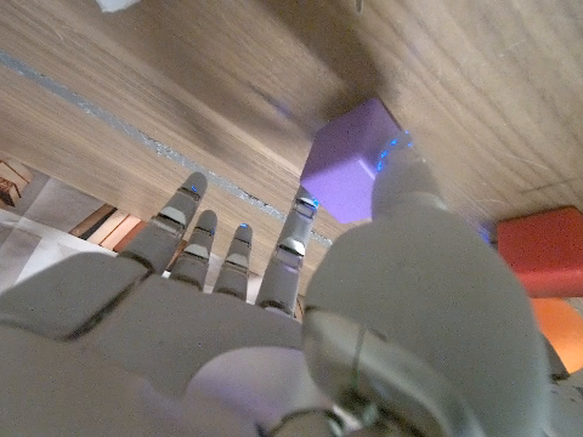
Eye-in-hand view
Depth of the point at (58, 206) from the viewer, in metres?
0.383 m
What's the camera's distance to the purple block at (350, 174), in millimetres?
130 mm
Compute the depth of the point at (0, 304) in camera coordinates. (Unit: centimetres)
5.0 cm
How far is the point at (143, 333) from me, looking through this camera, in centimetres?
5.6 cm
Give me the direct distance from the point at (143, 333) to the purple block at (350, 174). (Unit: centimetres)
10.3 cm
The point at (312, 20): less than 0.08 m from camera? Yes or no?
No
